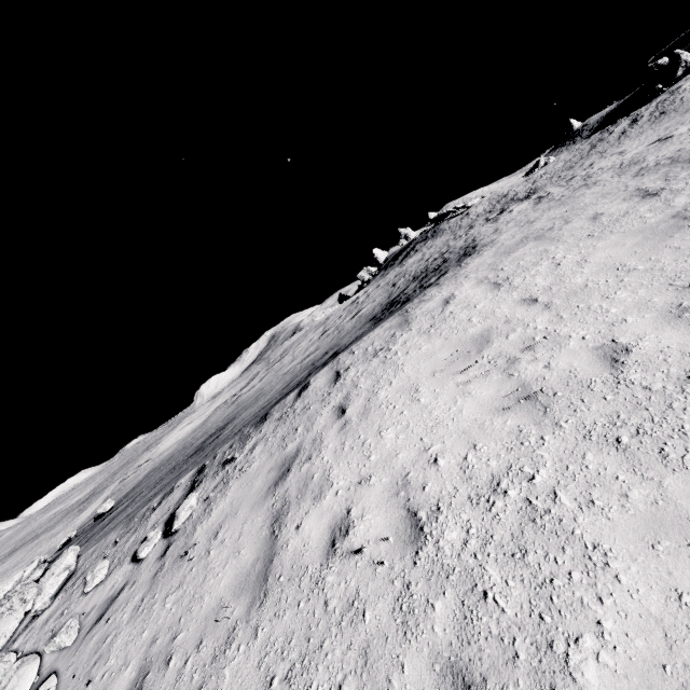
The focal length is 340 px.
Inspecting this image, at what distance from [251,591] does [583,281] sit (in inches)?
280

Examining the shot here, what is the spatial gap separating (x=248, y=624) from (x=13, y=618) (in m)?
7.20

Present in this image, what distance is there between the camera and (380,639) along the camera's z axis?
3.08 meters

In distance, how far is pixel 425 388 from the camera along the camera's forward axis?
18.8 ft

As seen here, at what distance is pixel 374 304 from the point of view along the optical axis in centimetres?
1945

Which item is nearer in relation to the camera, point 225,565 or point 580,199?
point 225,565

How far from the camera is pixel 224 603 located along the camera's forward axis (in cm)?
447

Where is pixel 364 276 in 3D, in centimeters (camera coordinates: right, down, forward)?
(357, -1225, 6172)

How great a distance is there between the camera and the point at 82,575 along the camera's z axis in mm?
7629

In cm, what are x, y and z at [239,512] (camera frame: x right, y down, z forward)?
(-178, 284, 585)

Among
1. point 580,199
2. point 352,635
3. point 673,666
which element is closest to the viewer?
point 673,666

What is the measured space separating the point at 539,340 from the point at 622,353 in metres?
1.20

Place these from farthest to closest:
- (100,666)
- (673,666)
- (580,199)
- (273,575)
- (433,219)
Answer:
(433,219), (580,199), (100,666), (273,575), (673,666)

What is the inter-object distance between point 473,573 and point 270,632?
2363mm

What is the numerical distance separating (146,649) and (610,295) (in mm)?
8449

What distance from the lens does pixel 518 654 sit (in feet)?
8.14

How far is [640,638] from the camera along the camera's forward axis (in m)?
2.24

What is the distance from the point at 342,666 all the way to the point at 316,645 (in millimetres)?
383

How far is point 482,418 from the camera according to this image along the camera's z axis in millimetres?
4566

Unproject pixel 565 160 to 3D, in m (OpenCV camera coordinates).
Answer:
(16.41, -13.76, 25.67)

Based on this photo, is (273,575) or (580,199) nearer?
(273,575)

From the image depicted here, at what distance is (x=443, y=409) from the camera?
5082 millimetres

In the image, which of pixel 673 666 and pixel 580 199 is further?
pixel 580 199
